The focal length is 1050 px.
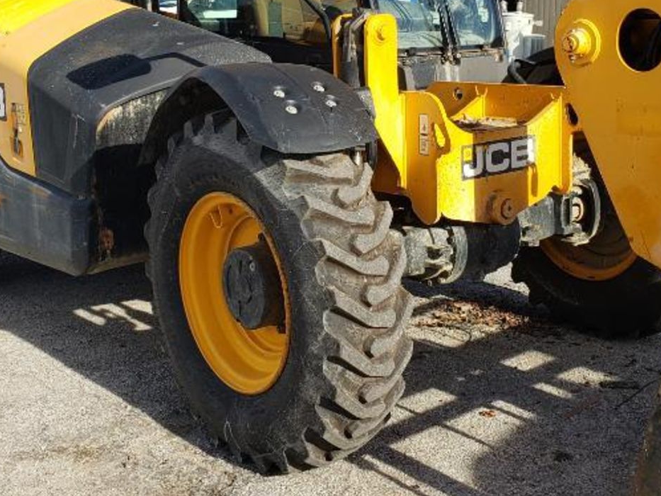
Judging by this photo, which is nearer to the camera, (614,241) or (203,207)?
(203,207)

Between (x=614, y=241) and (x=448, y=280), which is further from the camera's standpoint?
(x=614, y=241)

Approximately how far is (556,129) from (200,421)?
1755 mm

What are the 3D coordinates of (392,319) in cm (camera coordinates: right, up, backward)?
(21, -23, -347)

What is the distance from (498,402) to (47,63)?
8.12ft

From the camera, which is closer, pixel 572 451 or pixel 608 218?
pixel 572 451

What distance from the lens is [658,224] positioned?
3.35 metres

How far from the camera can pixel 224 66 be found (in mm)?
3753

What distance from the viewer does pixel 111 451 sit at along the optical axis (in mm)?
4118

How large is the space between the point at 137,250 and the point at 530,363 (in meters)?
1.86

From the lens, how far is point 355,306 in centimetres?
339

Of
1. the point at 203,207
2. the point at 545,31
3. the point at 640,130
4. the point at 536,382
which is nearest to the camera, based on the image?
the point at 640,130

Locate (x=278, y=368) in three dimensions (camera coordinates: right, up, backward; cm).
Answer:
(-18, -42, -379)

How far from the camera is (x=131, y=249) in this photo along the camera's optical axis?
473cm

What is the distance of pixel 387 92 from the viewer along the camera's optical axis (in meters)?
3.75

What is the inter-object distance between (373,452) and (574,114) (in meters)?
1.50

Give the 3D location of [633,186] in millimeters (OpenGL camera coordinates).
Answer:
(986, 199, -3364)

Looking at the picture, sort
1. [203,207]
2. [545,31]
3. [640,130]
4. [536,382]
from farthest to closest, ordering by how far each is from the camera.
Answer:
[545,31]
[536,382]
[203,207]
[640,130]

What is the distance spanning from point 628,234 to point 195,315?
167 cm

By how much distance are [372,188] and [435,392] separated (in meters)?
1.05

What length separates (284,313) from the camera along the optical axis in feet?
12.4

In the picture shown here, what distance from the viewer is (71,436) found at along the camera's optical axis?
4.27m

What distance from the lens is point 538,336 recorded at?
522 cm
